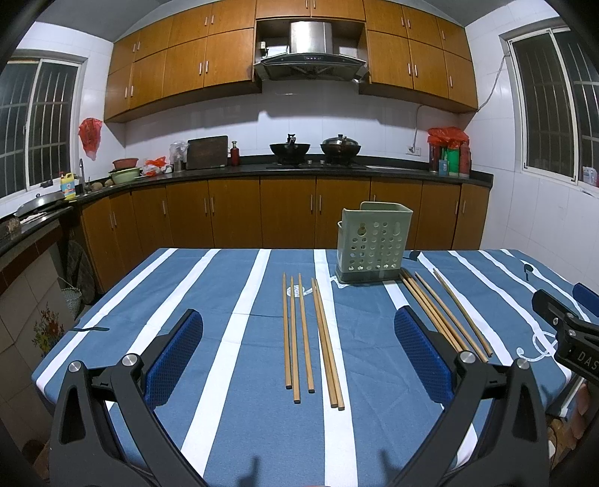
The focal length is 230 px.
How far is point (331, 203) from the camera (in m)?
1.581
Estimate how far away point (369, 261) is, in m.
0.424
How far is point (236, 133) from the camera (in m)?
1.932
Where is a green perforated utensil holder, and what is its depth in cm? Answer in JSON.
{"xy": [373, 232], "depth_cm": 39.9}
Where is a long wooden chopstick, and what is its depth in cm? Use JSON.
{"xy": [294, 333], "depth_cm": 30.5}
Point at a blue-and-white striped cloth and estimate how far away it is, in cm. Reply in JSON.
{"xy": [231, 416], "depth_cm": 18.0}
